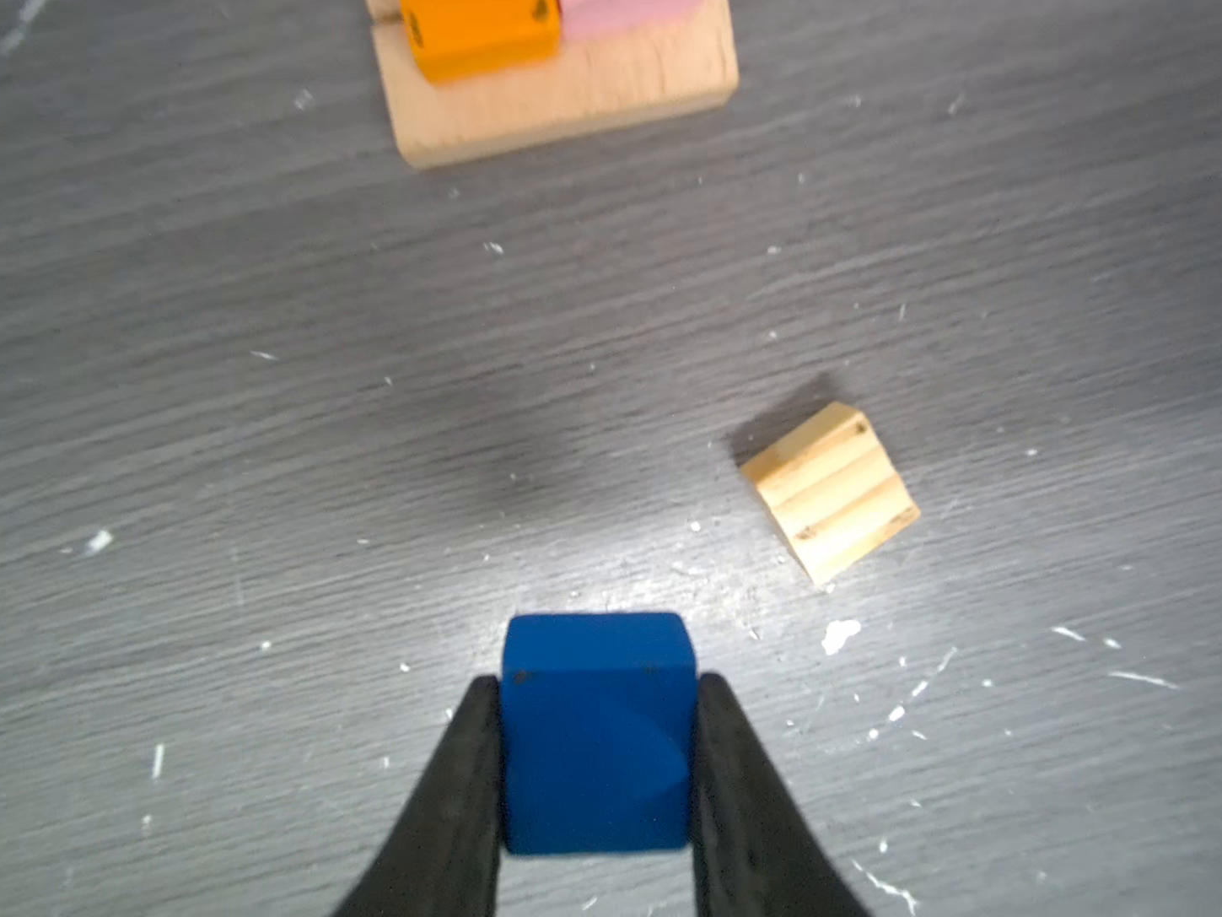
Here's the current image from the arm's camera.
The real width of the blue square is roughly 2.8 centimeters.
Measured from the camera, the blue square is 8.3 centimeters away.
